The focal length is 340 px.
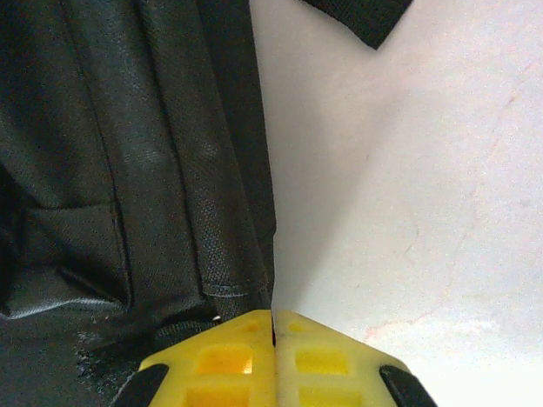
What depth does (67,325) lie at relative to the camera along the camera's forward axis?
147 millimetres

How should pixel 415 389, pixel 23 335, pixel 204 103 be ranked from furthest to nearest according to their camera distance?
pixel 23 335 > pixel 204 103 > pixel 415 389

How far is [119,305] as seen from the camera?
0.135m

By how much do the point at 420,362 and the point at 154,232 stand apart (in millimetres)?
138

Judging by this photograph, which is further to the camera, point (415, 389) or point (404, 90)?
point (404, 90)

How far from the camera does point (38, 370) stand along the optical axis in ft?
0.518

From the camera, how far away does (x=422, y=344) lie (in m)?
0.162

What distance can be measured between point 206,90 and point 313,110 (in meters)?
0.059

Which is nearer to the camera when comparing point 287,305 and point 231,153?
point 231,153

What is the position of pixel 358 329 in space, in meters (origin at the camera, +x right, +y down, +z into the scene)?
(0.044, 0.063, 0.171)

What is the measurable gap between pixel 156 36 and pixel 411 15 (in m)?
0.098

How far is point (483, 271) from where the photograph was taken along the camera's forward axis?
0.479 ft

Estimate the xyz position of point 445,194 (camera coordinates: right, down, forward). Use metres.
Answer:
(0.074, -0.004, 0.145)

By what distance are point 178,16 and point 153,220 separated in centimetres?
7.0

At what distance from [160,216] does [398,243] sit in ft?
0.341

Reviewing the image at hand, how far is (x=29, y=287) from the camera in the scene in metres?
0.138

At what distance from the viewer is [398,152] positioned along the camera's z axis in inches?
5.80

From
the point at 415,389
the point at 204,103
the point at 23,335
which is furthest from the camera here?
the point at 23,335

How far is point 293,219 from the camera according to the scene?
0.558 ft

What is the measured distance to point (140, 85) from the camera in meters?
0.113

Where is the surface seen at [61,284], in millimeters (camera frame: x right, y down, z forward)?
(-84, 32, 135)

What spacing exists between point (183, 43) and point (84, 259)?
92mm
